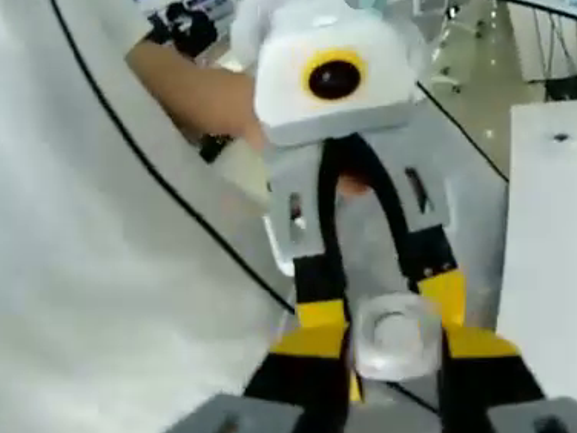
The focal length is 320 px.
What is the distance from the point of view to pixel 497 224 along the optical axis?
34.2 cm

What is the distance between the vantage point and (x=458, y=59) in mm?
2100

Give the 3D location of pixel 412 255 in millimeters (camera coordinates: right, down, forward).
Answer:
(52, 17, 129)

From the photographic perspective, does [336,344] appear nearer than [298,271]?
Yes

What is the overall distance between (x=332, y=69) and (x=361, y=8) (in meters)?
0.029

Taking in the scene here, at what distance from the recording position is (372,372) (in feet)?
0.306

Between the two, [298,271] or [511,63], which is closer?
[298,271]

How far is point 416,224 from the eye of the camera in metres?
0.133

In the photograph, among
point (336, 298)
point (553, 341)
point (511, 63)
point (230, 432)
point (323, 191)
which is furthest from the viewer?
point (511, 63)

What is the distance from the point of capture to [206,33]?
13.014 ft

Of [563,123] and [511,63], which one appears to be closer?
[563,123]

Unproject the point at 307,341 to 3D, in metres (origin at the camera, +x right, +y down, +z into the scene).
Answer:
(0.004, 0.040, 0.098)

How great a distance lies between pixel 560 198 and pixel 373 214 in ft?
0.881

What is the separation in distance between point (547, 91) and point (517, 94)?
0.224 m

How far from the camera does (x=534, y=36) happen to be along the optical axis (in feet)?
3.895

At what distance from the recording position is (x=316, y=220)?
0.148 metres

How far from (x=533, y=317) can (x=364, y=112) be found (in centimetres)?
27.2

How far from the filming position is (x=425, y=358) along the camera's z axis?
88 millimetres

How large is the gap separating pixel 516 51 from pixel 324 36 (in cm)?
260.0

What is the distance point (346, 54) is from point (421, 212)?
0.076 meters

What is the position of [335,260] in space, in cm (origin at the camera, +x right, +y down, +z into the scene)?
(2.0, 2.0, 14.2)

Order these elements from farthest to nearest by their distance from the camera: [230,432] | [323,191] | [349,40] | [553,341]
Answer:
[553,341] → [323,191] → [349,40] → [230,432]

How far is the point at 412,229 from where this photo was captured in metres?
0.133
